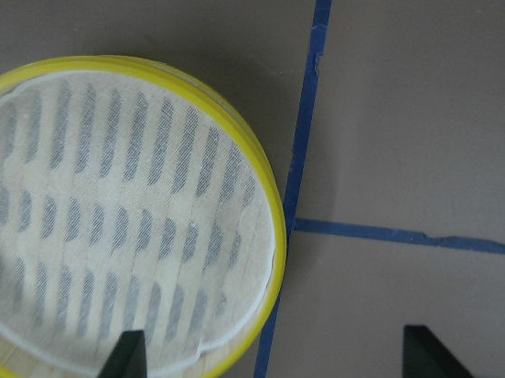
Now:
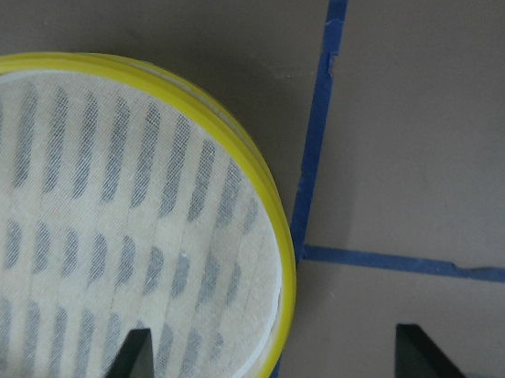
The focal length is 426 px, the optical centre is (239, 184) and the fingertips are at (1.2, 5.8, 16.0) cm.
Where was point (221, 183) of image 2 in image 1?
[224, 163]
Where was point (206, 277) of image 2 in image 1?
[211, 243]
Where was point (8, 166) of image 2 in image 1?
[46, 151]
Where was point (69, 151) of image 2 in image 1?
[97, 137]
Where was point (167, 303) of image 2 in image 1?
[179, 266]
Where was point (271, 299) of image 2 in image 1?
[266, 260]
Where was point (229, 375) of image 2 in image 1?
[231, 327]
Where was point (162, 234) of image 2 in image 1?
[174, 207]
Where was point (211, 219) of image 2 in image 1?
[216, 194]
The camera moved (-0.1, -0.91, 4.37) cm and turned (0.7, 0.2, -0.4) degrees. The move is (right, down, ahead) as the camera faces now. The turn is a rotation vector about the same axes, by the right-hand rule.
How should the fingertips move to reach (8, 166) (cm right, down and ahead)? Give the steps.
In image 1: (46, 151)
Lens distortion: small
With the camera's turn undone = (46, 151) rotated by (-0.7, -0.2, 0.4) degrees = (45, 155)
Parallax in x = 45 - 8 = 37 px
Pixels from centre = 45 - 239 = -194 px
Depth = (focal length × move right - pixels from centre × move ahead) / parallax = (426 × (-0.1) - (-194) × 4.37) / 37 = (-42.6 - (-847.78)) / 37 = 805.18 / 37 = 21.8 cm
Right of the camera = (x - centre x) × depth / focal length = (8 - 239) × 21.8 / 426 = -11.8 cm
Down from the camera = (y - centre y) × depth / focal length = (166 - 184) × 21.8 / 426 = -0.9 cm
From the fingertips = (right, down, depth) - fingertips = (-11.8, -0.9, 21.8) - (1.2, 5.8, 16.0) = (-13.0, -6.7, 5.8) cm
Between the fingers? no
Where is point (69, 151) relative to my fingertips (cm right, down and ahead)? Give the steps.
In image 1: (97, 137)
Lens distortion: small
With the camera's turn undone = (97, 137) rotated by (-0.7, -0.2, 0.4) degrees = (96, 141)
Parallax in x = 96 - 69 = 27 px
Pixels from centre = 96 - 239 = -143 px
Depth = (focal length × move right - pixels from centre × move ahead) / parallax = (426 × (-0.1) - (-143) × 4.37) / 27 = (-42.6 - (-624.91)) / 27 = 582.31 / 27 = 21.6 cm
Right of the camera = (x - centre x) × depth / focal length = (69 - 239) × 21.6 / 426 = -8.6 cm
Down from the camera = (y - centre y) × depth / focal length = (151 - 184) × 21.6 / 426 = -1.7 cm
From the fingertips = (right, down, depth) - fingertips = (-8.6, -1.7, 21.6) - (1.2, 5.8, 16.0) = (-9.8, -7.5, 5.6) cm
Between the fingers? no
